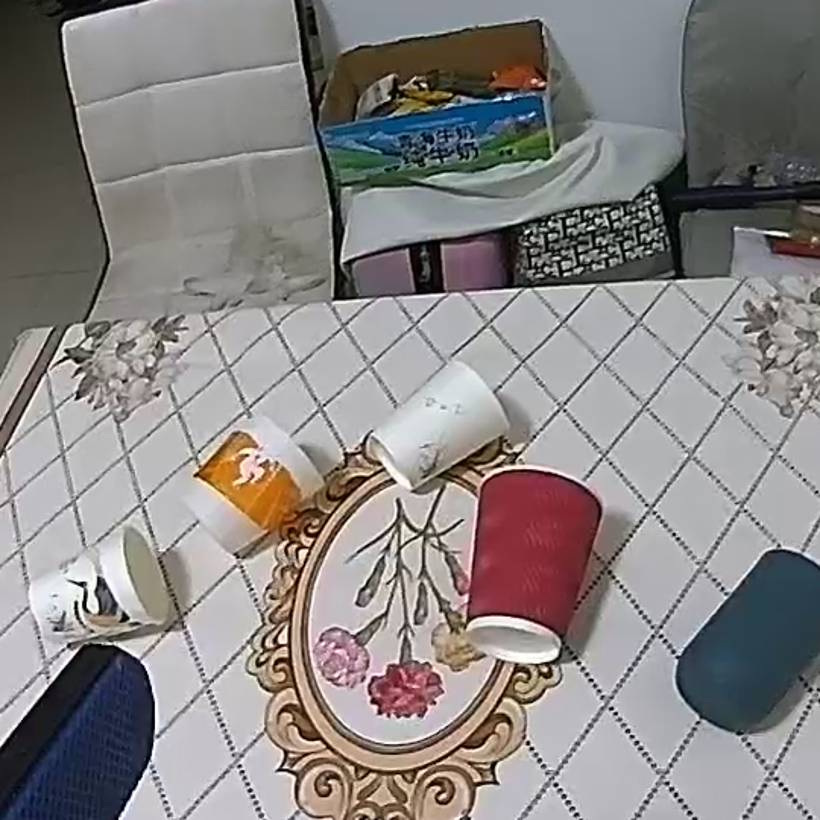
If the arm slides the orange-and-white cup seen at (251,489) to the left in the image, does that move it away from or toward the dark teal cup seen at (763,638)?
Away from.

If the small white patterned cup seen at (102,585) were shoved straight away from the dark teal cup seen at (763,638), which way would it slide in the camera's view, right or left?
Left.

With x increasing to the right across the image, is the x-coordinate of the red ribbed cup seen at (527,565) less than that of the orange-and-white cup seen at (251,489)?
No.

